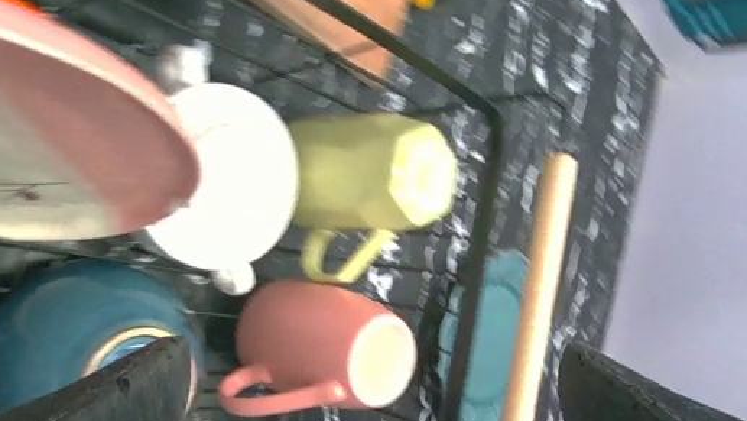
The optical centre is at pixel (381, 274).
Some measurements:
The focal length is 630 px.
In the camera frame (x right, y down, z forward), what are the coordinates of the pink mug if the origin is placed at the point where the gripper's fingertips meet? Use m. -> [-0.031, 0.027, 0.230]
